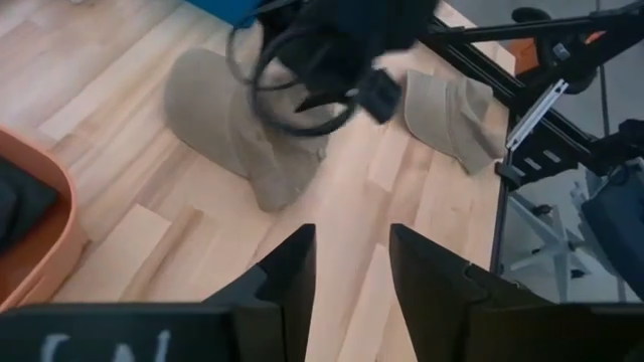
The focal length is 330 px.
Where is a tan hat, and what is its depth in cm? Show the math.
Position in the image: (446, 104)
Edge pixels: (450, 155), (461, 77)
Size in pixels = sqrt((461 - 450)^2 + (155 - 77)^2) = 79 px
Real size: about 13.5 cm
Depth = focal length * real size / size in pixels = 330 * 13.5 / 79 = 56.4 cm
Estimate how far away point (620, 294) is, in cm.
200.3
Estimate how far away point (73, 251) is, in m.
0.26
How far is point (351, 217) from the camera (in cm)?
44.0
